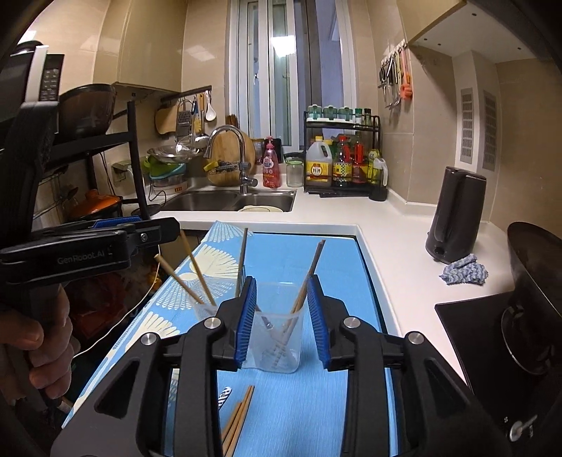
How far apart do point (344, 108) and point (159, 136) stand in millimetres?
1175

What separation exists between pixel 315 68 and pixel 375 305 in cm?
128.5

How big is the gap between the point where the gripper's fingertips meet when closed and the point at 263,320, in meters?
0.138

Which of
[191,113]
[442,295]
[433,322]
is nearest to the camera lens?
[433,322]

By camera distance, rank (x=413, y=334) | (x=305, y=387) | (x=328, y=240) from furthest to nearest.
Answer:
(x=328, y=240) → (x=305, y=387) → (x=413, y=334)

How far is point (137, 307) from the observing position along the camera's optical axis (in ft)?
2.488

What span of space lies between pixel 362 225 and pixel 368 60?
1.005 meters

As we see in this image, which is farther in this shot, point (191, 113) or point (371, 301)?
point (191, 113)

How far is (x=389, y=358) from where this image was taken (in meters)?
0.061

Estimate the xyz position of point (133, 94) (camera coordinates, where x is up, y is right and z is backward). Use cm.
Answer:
(80.0, -87.0, -85.7)

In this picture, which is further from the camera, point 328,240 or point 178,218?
point 178,218

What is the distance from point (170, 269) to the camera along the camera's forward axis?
0.232 meters

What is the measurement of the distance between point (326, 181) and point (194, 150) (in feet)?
2.518

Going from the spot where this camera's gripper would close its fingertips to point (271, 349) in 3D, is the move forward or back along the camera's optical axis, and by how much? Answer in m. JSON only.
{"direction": "forward", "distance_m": 0.141}

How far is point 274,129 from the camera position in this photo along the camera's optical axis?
123.0 centimetres

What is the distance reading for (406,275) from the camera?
423 mm

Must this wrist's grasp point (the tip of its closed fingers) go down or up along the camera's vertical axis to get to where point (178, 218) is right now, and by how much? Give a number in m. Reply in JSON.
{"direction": "up", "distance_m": 0.083}

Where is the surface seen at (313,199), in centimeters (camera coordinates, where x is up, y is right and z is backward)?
(13.7, 14.7, -95.1)

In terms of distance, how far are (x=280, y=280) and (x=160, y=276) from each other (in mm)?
672

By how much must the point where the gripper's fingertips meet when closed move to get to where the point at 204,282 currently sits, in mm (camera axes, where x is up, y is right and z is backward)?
(-35, -107, -151)

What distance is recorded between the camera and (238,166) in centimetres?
109.3

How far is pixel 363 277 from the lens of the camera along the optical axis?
1.672 ft

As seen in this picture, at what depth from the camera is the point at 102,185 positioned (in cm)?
76.2

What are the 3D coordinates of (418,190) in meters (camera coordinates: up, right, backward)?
(0.157, 0.532, -0.705)

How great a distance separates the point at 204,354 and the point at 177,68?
59.91 inches

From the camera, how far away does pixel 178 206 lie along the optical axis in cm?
111.1

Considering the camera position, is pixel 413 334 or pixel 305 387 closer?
pixel 413 334
